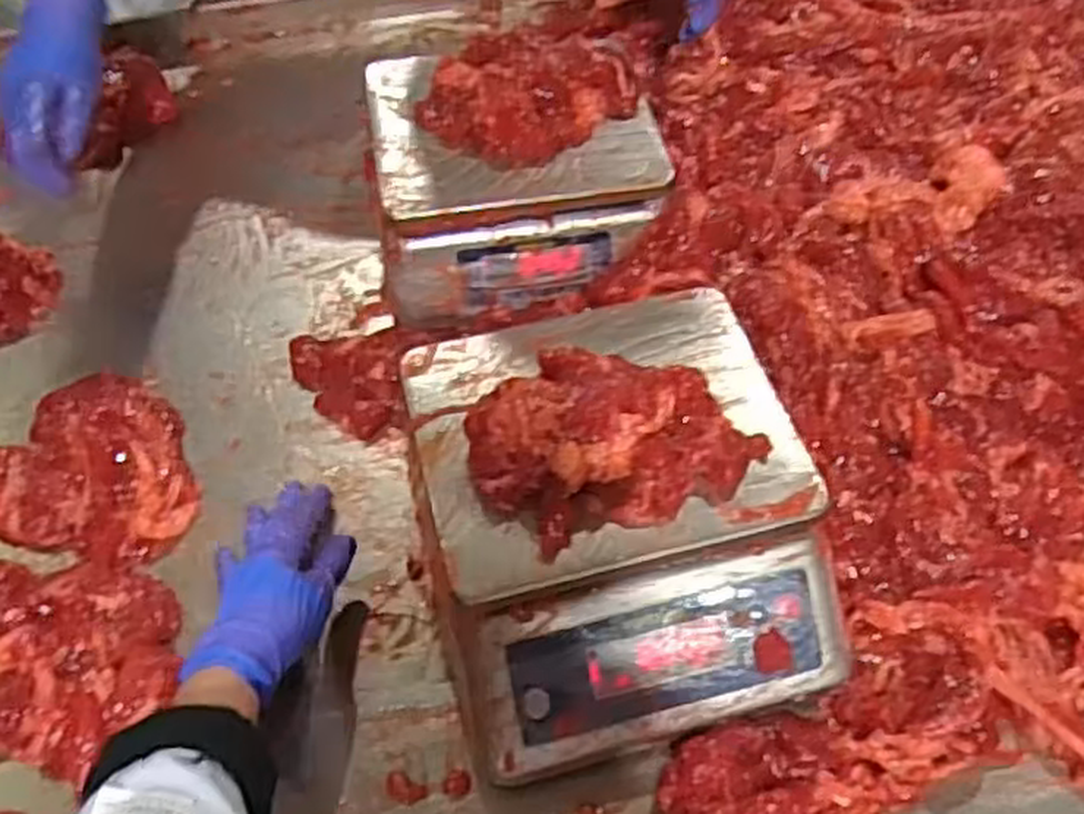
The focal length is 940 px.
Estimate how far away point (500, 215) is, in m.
0.710
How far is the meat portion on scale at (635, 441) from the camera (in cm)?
54.5
